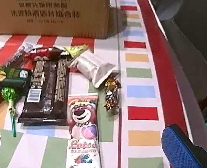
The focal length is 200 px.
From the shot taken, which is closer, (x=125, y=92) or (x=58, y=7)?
(x=125, y=92)

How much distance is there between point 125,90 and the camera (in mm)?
284

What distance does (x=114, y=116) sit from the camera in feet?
0.83

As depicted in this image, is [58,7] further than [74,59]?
Yes

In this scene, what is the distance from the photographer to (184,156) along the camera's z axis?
87mm

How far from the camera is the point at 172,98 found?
0.907ft

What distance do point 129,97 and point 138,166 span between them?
0.330ft

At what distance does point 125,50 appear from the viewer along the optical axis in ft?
1.13

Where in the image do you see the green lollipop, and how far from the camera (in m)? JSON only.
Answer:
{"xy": [9, 98], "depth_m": 0.246}

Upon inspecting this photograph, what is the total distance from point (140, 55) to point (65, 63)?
0.424 feet

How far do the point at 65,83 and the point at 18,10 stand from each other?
0.18 meters

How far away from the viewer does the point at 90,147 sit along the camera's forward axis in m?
0.21

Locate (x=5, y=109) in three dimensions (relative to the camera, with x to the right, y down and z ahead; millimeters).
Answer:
(-134, 37, 250)

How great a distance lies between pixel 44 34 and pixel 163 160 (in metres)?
0.30

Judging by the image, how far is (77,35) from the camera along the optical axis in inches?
14.18

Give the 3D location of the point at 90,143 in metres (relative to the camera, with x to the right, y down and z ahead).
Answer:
(-0.013, 0.067, 0.215)

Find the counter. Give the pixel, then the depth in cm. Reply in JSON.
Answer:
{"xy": [145, 50], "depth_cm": 34.8}

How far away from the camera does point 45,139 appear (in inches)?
8.90

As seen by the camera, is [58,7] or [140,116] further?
[58,7]
